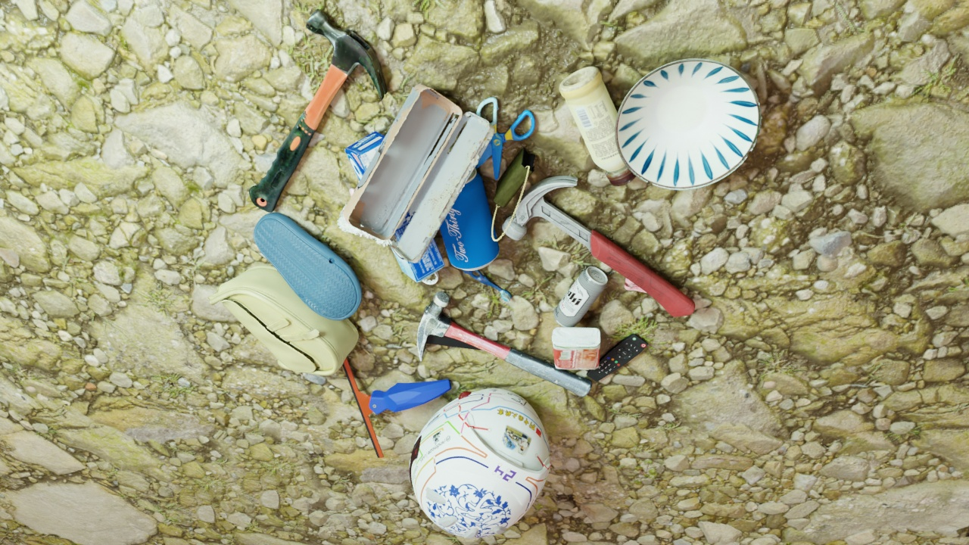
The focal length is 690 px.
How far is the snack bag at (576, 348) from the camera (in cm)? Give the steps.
Opposite edges: (553, 348), (600, 348)
Actual size ≈ 7.8 cm
Size in the image = 600 - 553 = 47 px
Distance from the camera = focal length × actual size / size in the image = 690 × 7.8 / 47 = 114.5 cm
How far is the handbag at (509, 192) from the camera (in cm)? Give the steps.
Opposite edges: (529, 152), (492, 240)
Actual size ≈ 13.0 cm
Size in the image = √((529 - 492)² + (240 - 152)²) = 95 px
Distance from the camera = focal length × actual size / size in the image = 690 × 13.0 / 95 = 94.4 cm
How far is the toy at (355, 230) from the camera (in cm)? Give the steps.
Opposite edges: (349, 189), (389, 246)
Actual size ≈ 10.7 cm
Size in the image = √((389 - 349)² + (246 - 189)²) = 70 px
Distance from the camera = focal length × actual size / size in the image = 690 × 10.7 / 70 = 105.5 cm
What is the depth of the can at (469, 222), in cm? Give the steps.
Opposite edges: (464, 185), (485, 266)
Actual size ≈ 12.3 cm
Size in the image = √((485 - 464)² + (266 - 185)²) = 84 px
Distance from the camera = focal length × actual size / size in the image = 690 × 12.3 / 84 = 101.0 cm
